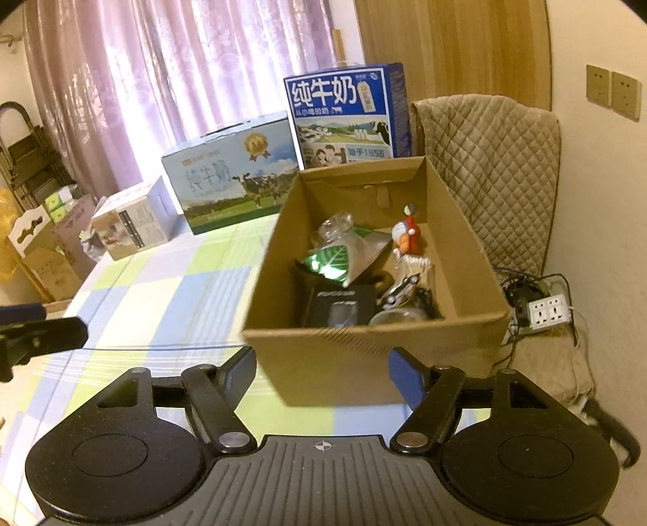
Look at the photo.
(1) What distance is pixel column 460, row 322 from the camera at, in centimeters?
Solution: 20.3 centimeters
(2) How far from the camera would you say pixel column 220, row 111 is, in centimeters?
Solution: 131.9 centimeters
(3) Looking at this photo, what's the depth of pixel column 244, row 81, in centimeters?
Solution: 123.5 centimeters
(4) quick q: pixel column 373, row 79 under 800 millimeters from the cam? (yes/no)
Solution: yes
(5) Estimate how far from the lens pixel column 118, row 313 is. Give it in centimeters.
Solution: 50.6 centimeters
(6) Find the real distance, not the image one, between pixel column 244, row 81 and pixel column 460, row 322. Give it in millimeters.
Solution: 1526 millimeters
